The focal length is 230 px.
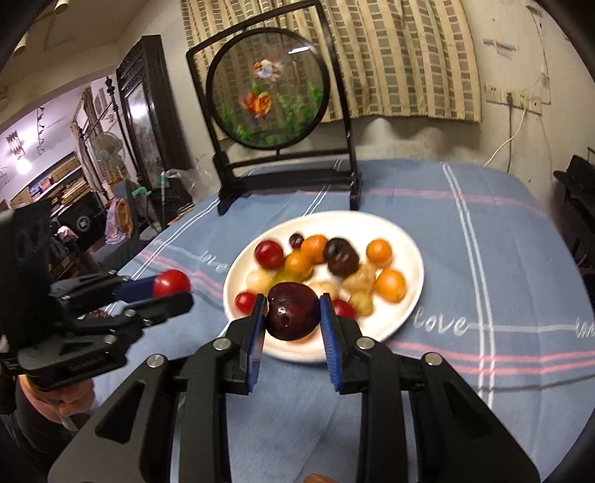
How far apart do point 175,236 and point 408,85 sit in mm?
995

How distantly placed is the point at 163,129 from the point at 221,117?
1.154 meters

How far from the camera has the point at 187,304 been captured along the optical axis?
0.482 ft

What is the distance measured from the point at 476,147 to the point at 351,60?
68.0 centimetres

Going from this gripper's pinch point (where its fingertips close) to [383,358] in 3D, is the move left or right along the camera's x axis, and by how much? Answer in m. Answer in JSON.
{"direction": "right", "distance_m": 0.030}

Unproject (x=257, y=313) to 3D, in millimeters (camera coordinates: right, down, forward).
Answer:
(-17, 33, 103)

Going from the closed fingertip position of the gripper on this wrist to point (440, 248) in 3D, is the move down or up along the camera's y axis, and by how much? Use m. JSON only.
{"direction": "up", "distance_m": 0.029}

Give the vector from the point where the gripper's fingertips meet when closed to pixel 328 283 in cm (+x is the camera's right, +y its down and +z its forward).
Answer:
(3.6, 0.9, 12.3)

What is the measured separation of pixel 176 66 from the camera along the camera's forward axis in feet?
3.534

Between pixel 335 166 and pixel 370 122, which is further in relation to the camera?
pixel 370 122

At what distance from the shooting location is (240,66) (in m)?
0.385

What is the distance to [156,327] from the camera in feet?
0.957

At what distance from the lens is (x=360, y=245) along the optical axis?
1.073 feet

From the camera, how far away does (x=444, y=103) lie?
603mm

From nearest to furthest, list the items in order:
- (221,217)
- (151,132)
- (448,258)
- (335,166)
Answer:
(448,258) → (221,217) → (335,166) → (151,132)

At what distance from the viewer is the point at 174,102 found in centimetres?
126.0

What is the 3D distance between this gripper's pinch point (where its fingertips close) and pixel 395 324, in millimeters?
118

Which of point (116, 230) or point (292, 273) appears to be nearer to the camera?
point (292, 273)

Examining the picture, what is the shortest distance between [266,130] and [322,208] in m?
0.223

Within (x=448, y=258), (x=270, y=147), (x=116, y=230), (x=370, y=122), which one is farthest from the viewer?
(x=116, y=230)

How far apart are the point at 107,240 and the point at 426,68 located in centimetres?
266.1

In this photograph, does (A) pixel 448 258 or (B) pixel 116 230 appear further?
(B) pixel 116 230

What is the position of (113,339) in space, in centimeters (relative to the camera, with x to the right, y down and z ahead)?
(-10.0, 5.3, 8.8)

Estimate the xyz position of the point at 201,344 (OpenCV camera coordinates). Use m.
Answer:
(-0.120, 0.130, 0.255)

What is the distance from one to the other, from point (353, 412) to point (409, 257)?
0.633 ft

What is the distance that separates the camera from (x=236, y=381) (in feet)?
0.209

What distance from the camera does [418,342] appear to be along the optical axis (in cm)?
19.6
